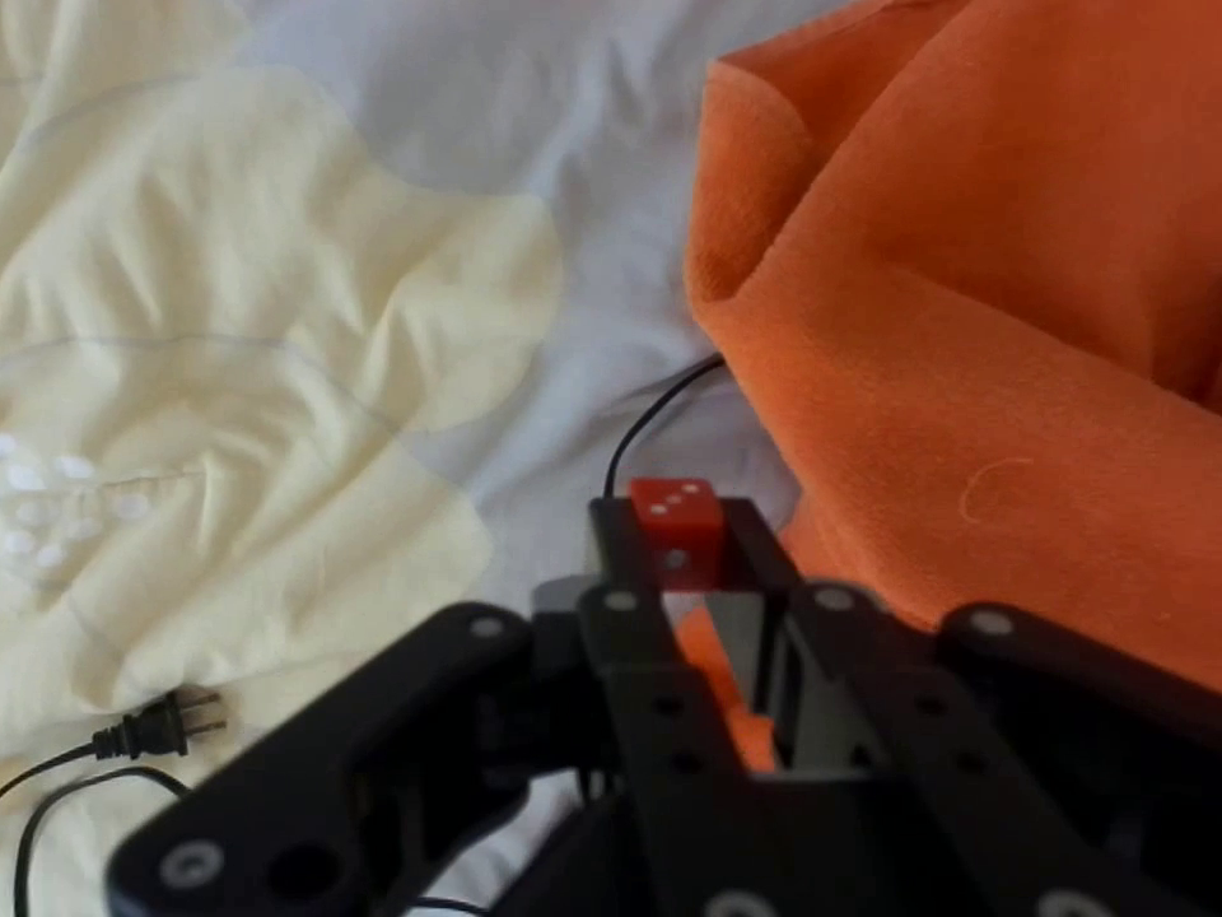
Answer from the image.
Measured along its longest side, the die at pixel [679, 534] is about 0.021 m.
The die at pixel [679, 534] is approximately 0.014 m in width.
